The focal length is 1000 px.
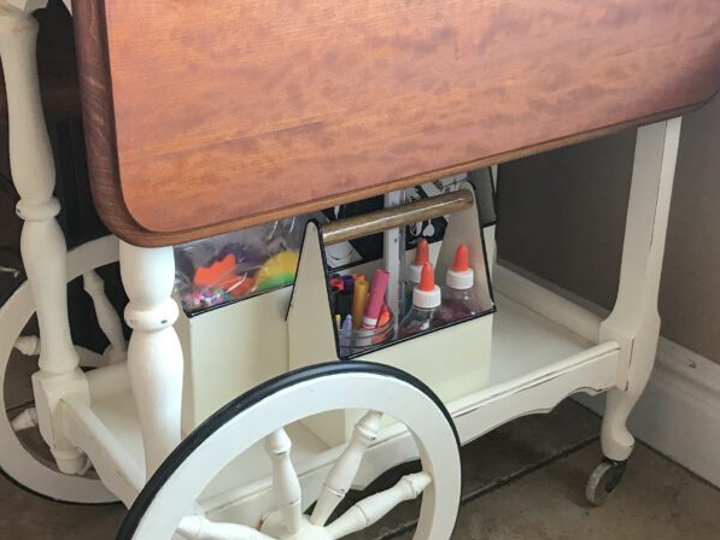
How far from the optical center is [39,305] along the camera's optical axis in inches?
40.9

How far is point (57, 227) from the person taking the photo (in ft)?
3.29

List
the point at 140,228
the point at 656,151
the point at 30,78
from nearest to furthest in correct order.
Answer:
1. the point at 140,228
2. the point at 30,78
3. the point at 656,151

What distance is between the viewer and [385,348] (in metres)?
1.01

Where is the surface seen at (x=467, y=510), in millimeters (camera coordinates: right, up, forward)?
(130, -292, 1226)

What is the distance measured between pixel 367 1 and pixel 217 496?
471mm

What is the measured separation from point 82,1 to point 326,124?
0.67 ft

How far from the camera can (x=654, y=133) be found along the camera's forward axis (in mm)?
1074

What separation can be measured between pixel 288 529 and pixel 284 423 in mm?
133

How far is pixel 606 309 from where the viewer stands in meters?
1.38

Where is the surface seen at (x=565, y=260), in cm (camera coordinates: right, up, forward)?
(29, 1, 142)

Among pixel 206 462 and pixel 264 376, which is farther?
pixel 264 376

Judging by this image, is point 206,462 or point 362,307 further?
point 362,307

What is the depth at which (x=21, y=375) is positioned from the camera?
1.52m

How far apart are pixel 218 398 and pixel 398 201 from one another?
10.9 inches

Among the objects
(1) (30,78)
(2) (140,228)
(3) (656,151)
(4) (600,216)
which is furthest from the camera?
(4) (600,216)

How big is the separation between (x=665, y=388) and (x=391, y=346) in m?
0.49

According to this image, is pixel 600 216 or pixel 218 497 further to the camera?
pixel 600 216

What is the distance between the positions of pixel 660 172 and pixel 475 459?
1.50ft

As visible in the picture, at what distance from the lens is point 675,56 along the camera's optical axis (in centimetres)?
95

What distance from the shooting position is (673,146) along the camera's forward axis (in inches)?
42.5

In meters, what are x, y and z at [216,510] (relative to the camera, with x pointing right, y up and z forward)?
(-0.13, -0.22, 0.91)

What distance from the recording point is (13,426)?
114 cm
